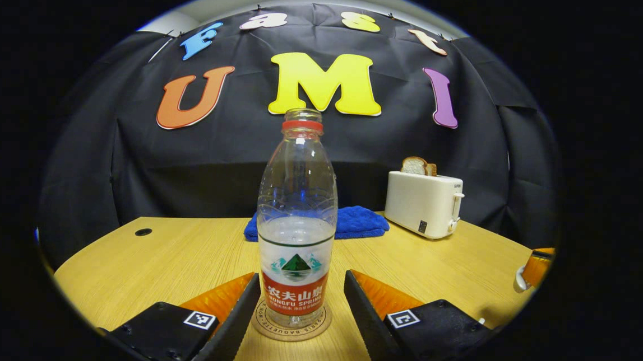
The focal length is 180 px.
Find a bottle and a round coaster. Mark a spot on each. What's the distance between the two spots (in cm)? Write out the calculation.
Bottle: pixel (297, 188), depth ≈ 10.5 cm
Round coaster: pixel (268, 328), depth ≈ 12.8 cm
Difference in the image plane ≈ 15.4 cm
Depth difference = 12.8 - 10.5 = 2.3 cm
Total distance = sqrt(difference in the image plane^2 + depth difference^2) = sqrt(15.4^2 + 2.3^2) = 15.6 cm
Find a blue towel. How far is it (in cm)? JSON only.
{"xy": [360, 223], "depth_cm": 39.8}
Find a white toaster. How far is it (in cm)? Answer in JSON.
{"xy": [425, 197], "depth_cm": 33.1}
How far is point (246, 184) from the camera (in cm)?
47.5
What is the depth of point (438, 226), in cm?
30.8
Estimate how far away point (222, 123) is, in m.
0.432
